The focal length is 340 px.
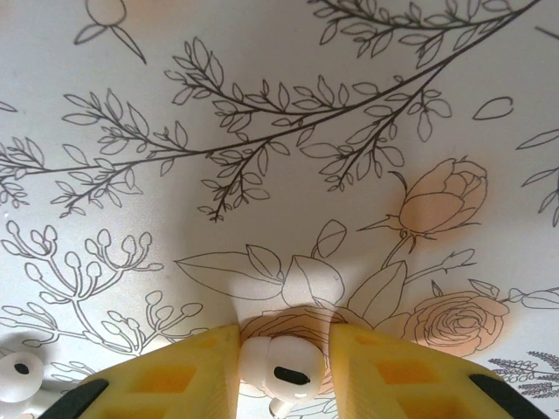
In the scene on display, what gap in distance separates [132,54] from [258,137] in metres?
0.03

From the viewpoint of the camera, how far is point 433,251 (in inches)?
3.08

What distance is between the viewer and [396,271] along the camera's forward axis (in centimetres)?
8.1

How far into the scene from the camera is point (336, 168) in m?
0.07

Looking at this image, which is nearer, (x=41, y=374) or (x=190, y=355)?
(x=190, y=355)

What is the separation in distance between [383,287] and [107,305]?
0.07 meters

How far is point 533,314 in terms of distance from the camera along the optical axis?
0.287 ft

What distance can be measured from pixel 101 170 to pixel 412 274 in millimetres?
73

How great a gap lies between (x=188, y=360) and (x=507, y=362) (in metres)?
0.09

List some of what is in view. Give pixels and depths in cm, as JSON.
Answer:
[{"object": "white earbud", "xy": [297, 360], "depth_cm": 8.5}]

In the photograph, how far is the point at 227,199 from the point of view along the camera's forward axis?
0.07 metres

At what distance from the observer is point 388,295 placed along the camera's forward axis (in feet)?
0.28

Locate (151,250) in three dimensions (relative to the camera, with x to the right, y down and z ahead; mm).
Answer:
(-30, 10, 79)

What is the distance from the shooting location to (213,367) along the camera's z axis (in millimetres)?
67

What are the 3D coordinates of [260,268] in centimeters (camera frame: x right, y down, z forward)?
(-0.5, 1.4, 8.1)

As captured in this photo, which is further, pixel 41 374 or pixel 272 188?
pixel 41 374

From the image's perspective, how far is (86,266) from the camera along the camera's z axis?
81 millimetres
